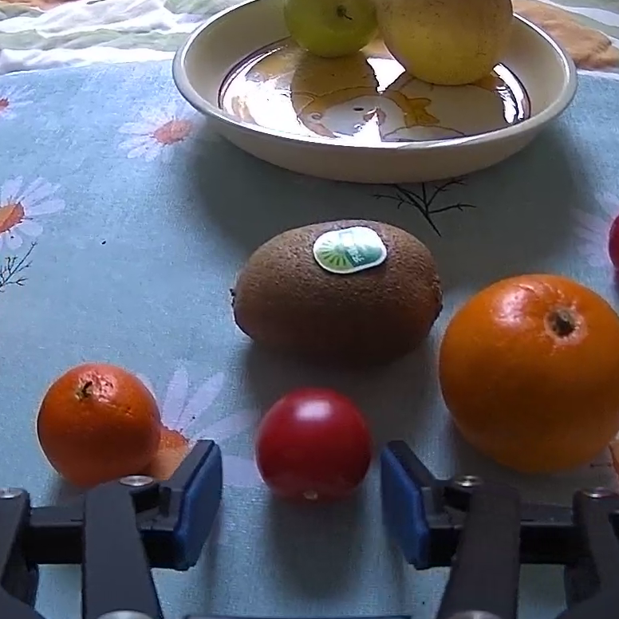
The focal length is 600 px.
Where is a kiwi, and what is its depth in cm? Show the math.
Position in the image: (370, 317)
Opposite edges: (233, 293), (441, 293)
Apparent size = 441 - 233 = 208 px
Real size ≈ 6.5 cm
Distance = focal length × real size / apparent size = 600 × 6.5 / 208 = 18.8 cm
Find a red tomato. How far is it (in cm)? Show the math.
Position in the image: (313, 447)
Opposite edges: (255, 444), (371, 444)
Apparent size = 371 - 255 = 116 px
Real size ≈ 2.9 cm
Distance = focal length × real size / apparent size = 600 × 2.9 / 116 = 15.0 cm
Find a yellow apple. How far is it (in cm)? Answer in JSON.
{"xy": [446, 22], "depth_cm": 25.4}
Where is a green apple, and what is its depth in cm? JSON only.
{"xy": [330, 8], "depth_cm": 29.2}
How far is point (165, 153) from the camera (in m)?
0.283
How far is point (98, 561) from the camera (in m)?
0.071
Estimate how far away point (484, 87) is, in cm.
29.3
